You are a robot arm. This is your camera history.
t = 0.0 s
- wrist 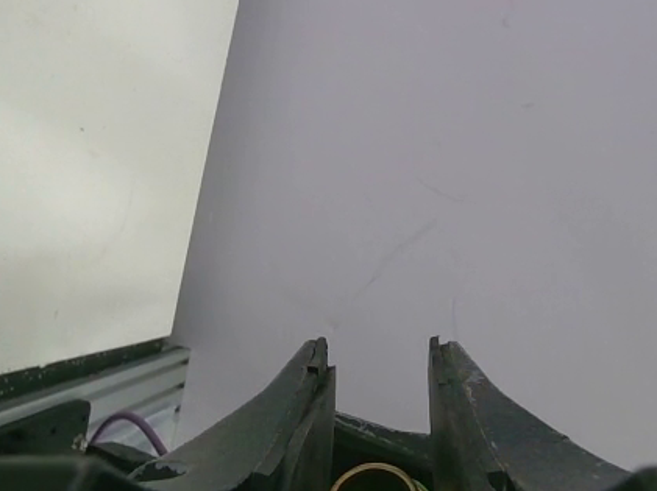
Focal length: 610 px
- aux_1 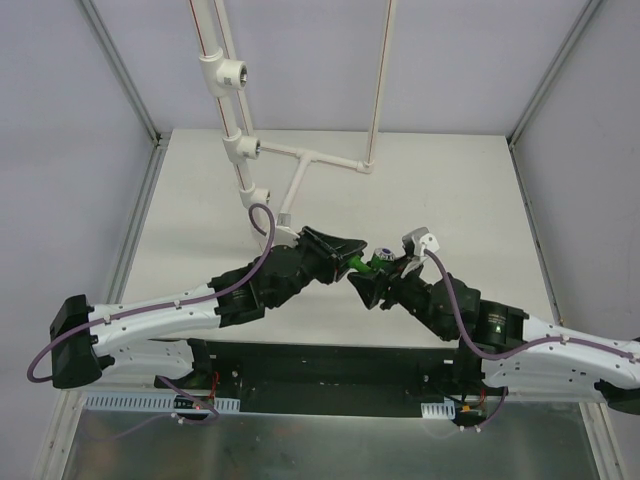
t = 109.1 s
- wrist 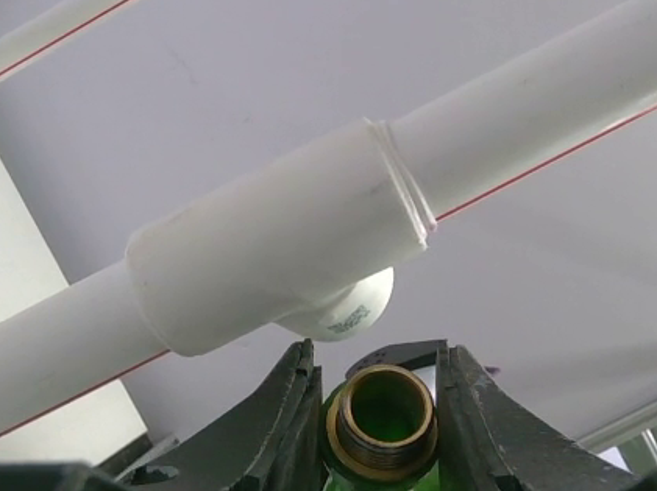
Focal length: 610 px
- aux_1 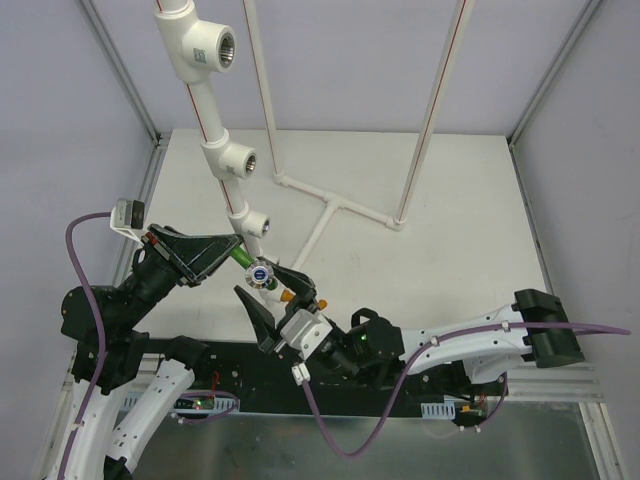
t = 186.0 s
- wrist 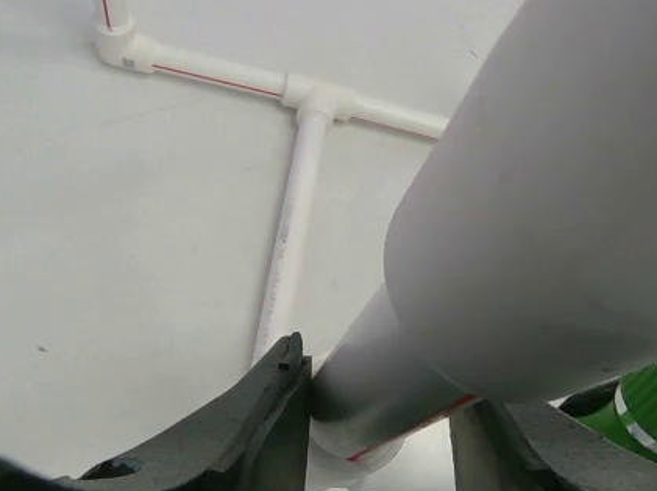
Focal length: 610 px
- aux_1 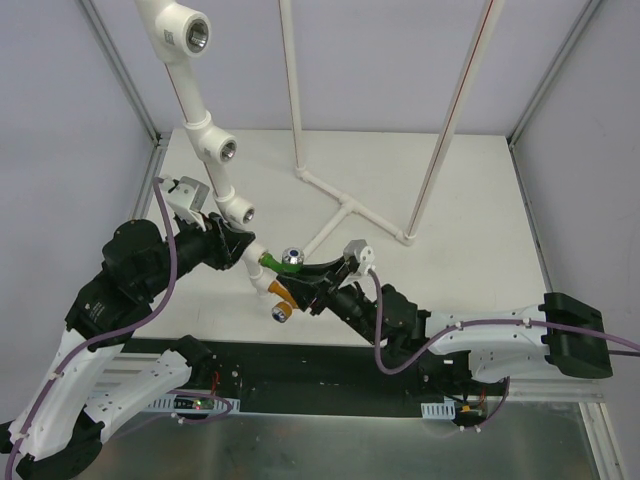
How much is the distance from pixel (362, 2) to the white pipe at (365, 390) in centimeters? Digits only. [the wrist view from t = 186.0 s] 64.2
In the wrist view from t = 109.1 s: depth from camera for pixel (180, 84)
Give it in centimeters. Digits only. 86.9
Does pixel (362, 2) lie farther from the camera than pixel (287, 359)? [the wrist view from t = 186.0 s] yes
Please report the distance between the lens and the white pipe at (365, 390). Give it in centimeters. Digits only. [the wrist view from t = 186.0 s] 11.3
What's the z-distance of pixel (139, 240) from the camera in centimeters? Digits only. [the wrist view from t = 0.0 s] 59.3
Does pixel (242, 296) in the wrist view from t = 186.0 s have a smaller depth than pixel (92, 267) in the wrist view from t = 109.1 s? yes
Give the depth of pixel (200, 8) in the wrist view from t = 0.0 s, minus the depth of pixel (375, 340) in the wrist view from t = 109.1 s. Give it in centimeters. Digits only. -23.1
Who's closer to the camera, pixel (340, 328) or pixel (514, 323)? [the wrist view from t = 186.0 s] pixel (514, 323)
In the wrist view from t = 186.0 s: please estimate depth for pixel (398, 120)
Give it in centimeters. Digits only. 59.9
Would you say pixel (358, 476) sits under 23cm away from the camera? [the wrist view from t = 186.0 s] yes
